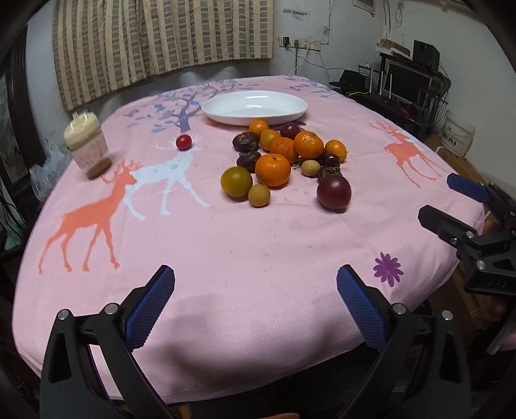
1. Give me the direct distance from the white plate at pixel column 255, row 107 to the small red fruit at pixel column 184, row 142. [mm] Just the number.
247
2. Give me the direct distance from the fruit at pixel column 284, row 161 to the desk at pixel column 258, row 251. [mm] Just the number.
117
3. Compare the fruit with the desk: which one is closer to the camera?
desk
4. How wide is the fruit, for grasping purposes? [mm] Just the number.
44
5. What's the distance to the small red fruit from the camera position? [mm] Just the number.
325
